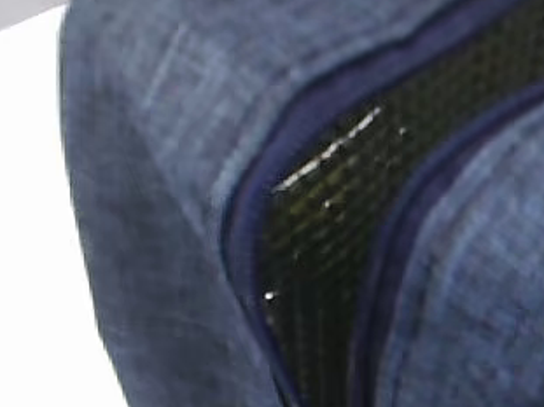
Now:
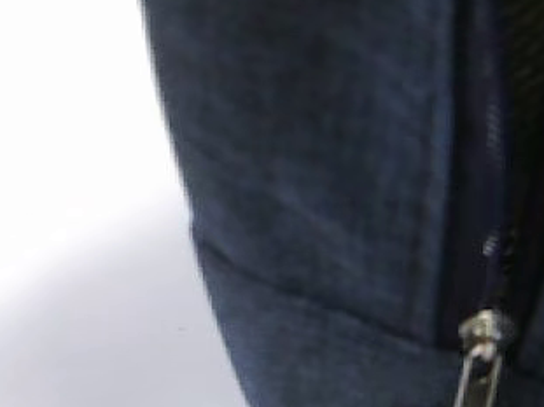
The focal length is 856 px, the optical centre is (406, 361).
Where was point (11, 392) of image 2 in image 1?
out of view
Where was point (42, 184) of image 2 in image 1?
out of view
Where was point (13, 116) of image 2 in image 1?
out of view
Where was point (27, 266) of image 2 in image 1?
out of view
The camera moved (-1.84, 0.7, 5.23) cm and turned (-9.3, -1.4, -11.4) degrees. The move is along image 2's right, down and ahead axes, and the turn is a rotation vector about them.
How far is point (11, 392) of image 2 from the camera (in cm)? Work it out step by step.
In image 1: out of view, so can't triangulate
Depth ≈ 22.2 cm
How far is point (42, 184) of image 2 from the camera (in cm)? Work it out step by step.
In image 1: out of view, so can't triangulate
Depth ≈ 27.4 cm
